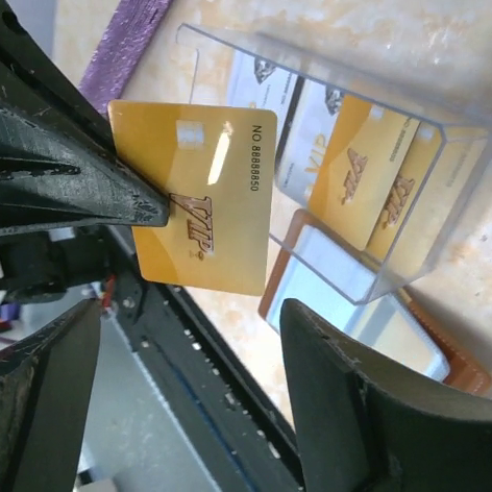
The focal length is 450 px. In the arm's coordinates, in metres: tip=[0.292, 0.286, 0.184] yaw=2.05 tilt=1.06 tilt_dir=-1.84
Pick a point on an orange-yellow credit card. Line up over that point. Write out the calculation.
Orange-yellow credit card: pixel (200, 148)
Where the gripper would land: (436, 240)
Error right in the picture ~ -0.007 m
Error up in the picture ~ 0.051 m
Picture right, in the arm's axes = (cos(yaw), sin(yaw)) = (cos(2.05), sin(2.05)) = (-0.461, 0.887)
Picture up, in the arm's axes = (-sin(yaw), cos(yaw)) = (-0.887, -0.461)
Move = error right * picture right + error up * picture up = -0.007 * (-0.461, 0.887) + 0.051 * (-0.887, -0.461) = (-0.042, -0.030) m
New position = tip + move = (0.292, 0.286) + (-0.042, -0.030) = (0.250, 0.256) m
Length of the move = sqrt((-0.042)**2 + (-0.030)**2) = 0.052 m
Lined up already (within 0.02 m)? 0.052 >= 0.02, so no
